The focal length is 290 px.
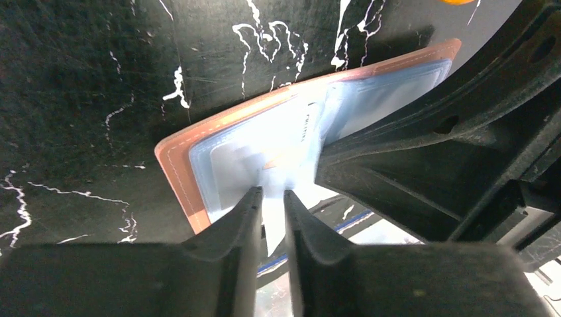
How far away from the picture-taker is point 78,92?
0.079 meters

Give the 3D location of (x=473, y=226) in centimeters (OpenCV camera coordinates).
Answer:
(7.9, 2.8, 11.7)

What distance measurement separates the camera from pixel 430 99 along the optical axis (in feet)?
0.401

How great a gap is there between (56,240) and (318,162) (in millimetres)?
126

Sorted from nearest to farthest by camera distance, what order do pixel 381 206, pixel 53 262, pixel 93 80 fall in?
pixel 53 262 → pixel 93 80 → pixel 381 206

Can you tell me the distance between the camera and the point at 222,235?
0.085 metres

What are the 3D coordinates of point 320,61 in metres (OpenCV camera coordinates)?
(0.017, -0.041, 0.120)

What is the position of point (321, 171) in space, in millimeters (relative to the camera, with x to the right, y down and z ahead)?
(23, 8, 162)

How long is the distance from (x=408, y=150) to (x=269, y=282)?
0.255 m

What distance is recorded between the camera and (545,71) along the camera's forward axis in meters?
0.079

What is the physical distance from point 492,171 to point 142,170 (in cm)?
13.2

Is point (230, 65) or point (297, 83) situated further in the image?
point (297, 83)

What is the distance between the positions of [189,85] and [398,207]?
116 mm

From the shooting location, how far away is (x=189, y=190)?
0.127m

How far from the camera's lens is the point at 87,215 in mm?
113

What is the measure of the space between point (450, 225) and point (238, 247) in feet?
0.345

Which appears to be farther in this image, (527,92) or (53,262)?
(527,92)

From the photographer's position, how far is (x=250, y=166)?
13.6 centimetres

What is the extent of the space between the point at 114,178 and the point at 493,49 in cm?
15.0

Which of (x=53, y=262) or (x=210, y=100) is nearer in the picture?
(x=53, y=262)

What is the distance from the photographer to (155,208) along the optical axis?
0.132 m

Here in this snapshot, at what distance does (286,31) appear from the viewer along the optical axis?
10.1 cm

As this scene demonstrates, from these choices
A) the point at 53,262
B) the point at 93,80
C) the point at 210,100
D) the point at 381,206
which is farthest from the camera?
the point at 381,206
